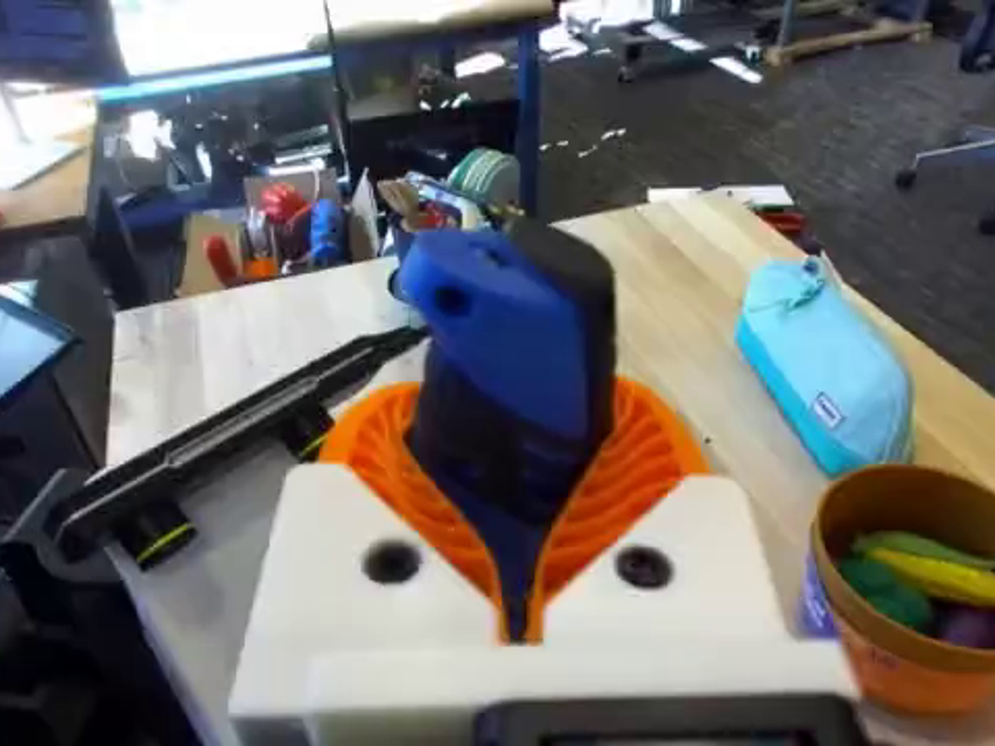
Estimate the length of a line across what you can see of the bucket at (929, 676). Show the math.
Physical size: about 14.7 cm
Edge pixels: (906, 464), (987, 699)
Size in the image = sqrt((987 - 906)^2 + (699 - 464)^2) = 249 px
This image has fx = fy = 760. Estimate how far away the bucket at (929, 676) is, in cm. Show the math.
Distance from the camera = focal length * physical size / size in the image = 760 * 14.7 / 249 = 44.9 cm
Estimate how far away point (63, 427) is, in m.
1.476
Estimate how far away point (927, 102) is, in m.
3.424
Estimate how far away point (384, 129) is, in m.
2.135
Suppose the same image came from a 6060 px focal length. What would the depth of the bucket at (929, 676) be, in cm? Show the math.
Distance from the camera = focal length * physical size / size in the image = 6060 * 14.7 / 249 = 357.8 cm
